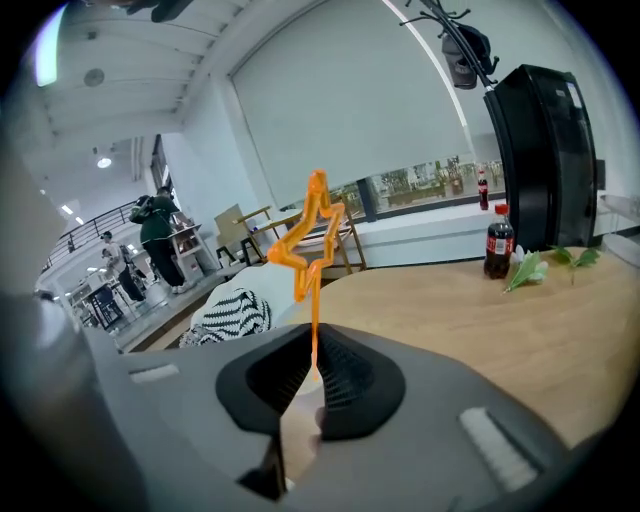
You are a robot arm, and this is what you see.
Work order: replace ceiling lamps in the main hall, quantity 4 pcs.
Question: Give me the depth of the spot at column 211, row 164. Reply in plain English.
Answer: From the viewpoint of this photo, the spot at column 211, row 164 is 139.9 cm away.

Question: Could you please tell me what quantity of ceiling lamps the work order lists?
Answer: The work order lists 4 pcs.

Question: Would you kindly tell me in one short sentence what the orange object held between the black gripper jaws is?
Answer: It is an orange star-shaped outline on a thin stick.

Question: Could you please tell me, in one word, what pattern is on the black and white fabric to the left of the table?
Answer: Zigzag

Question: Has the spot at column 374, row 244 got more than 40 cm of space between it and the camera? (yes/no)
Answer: yes

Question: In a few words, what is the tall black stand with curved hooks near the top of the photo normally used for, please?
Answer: Hanging hats and coats

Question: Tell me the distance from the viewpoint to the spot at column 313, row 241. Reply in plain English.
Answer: The camera depth at the spot at column 313, row 241 is 106.3 cm.

